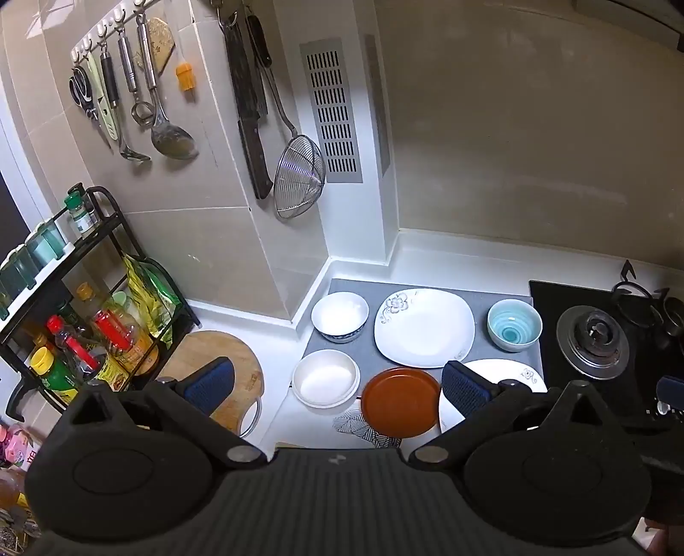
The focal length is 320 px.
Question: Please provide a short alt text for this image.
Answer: Robotic gripper above a kitchen counter set with dishes.

Question: how much deeper in the frame is the spot at pixel (477, 188) than the bottle rack near (98, 240)
Answer: The spot at pixel (477, 188) is 16.8 cm farther back.

Question: Nearer to camera: the round wooden board near (243, 356), or the spot at pixel (272, 142)?
Answer: I'd say the spot at pixel (272, 142).

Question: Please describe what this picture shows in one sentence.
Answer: A black robotic gripper reaches over a white kitchen counter where bowls and plates rest on a grey mat, with a rack of bottles on the left, a black cooktop on the right and utensils hanging on the tiled wall.

